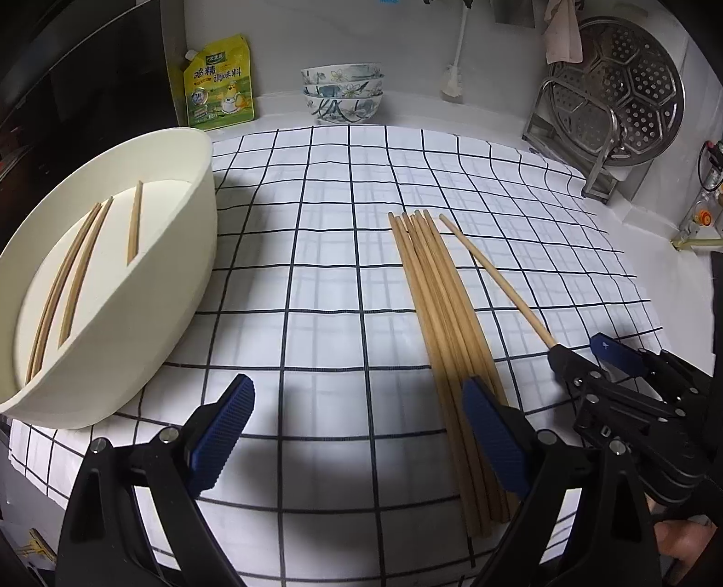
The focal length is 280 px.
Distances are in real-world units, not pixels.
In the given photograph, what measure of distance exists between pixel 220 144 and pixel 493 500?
45.3 centimetres

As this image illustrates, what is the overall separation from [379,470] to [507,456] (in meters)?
0.075

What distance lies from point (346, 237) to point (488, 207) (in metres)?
0.161

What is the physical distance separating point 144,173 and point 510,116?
0.631 metres

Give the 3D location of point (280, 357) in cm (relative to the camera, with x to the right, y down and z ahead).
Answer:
(-4.7, 3.7, 15.4)

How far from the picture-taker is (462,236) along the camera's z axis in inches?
8.98

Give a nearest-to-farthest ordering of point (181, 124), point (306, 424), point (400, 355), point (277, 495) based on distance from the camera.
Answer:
point (277, 495), point (306, 424), point (400, 355), point (181, 124)

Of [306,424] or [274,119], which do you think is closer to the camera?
[306,424]

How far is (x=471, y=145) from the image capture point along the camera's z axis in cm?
31.6

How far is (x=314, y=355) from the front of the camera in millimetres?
157

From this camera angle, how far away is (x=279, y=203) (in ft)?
0.793

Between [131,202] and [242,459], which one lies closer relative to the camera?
[242,459]

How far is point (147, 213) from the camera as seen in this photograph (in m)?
0.199

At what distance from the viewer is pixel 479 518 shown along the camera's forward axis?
10.3cm

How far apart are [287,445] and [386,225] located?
0.590ft

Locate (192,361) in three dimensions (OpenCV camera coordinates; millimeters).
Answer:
(-104, 41, 146)

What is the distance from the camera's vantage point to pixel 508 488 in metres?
0.061

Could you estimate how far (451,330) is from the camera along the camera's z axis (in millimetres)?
169

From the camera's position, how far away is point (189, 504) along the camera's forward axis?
0.041 m

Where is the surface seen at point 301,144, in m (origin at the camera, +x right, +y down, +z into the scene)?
(-0.073, -0.184, 0.307)

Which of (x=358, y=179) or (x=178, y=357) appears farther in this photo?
(x=358, y=179)

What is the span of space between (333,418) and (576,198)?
443 millimetres

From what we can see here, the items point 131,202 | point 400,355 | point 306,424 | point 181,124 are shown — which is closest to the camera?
point 306,424
